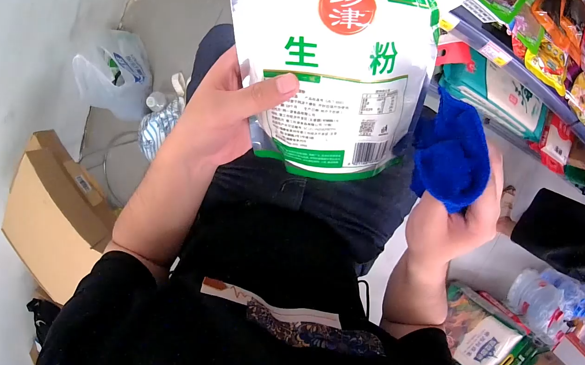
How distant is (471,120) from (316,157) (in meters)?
0.125

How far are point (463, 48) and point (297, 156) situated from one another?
0.652 metres

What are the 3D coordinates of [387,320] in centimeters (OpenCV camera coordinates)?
(13.6, 20.9, 37.1)

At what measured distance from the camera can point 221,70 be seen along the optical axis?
0.195 meters

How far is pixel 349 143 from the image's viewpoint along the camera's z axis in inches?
8.69

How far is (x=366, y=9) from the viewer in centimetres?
14.1

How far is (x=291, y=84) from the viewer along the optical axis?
182 millimetres

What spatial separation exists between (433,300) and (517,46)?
0.498 m

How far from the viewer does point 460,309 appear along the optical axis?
1.021 meters

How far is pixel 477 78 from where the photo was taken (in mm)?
666

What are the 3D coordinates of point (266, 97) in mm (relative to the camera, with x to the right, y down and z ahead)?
(-17, -56, 183)

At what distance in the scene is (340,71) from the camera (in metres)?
0.175

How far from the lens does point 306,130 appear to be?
0.697 feet

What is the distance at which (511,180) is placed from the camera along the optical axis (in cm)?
107.3

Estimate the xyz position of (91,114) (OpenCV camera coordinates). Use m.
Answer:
(-0.840, -0.245, 0.944)
